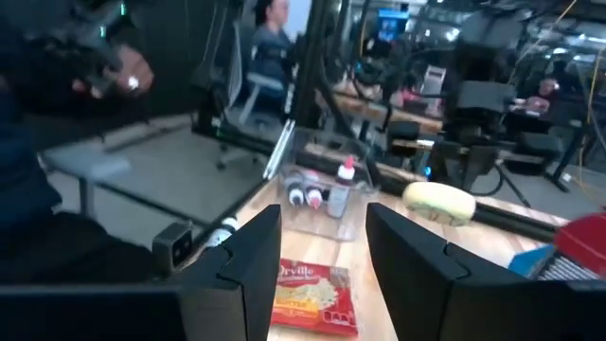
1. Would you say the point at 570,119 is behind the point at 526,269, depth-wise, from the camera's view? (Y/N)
Y
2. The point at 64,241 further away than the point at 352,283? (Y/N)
Y
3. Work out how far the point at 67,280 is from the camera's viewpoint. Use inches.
22.0 inches
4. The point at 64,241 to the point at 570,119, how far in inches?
183.6 inches
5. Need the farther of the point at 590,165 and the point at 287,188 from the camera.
The point at 590,165
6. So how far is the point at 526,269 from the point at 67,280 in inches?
30.2 inches
